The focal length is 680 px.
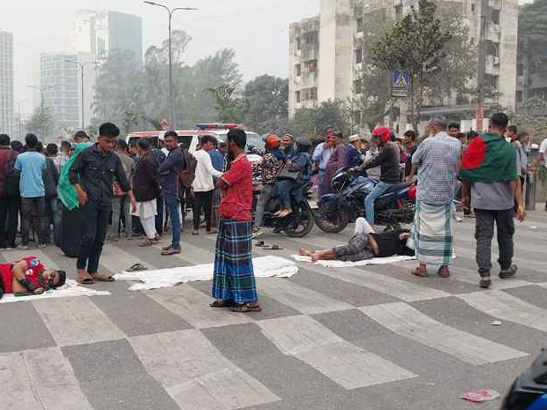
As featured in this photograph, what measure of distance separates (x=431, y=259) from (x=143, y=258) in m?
4.02

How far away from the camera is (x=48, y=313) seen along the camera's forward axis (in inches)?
252

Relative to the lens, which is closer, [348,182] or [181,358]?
[181,358]

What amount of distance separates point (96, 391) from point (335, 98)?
5309 cm

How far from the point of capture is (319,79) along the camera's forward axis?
2334 inches

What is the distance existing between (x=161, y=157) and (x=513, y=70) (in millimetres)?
47666

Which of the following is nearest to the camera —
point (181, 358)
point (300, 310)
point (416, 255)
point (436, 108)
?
point (181, 358)

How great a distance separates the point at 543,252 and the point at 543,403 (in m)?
7.80

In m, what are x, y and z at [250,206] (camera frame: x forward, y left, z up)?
(6.61, 0.23, -0.02)

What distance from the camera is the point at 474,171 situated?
24.5 feet

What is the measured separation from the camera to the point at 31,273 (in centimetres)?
704

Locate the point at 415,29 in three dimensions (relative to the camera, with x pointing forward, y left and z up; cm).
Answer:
(1753, -365, 454)

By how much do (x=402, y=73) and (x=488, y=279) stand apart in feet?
29.3

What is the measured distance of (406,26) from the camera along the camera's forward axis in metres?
17.5

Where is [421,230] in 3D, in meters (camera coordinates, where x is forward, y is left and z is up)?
(8.02, -1.74, -0.30)

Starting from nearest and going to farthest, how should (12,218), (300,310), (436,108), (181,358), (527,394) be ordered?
(527,394) → (181,358) → (300,310) → (12,218) → (436,108)

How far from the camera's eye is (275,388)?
15.3ft

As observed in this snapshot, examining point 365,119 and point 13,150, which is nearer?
point 13,150

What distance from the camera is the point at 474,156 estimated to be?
295 inches

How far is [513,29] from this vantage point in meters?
52.7

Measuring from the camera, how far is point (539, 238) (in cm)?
1102

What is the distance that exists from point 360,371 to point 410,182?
6.62 metres

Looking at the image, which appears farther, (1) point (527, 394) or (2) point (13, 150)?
(2) point (13, 150)
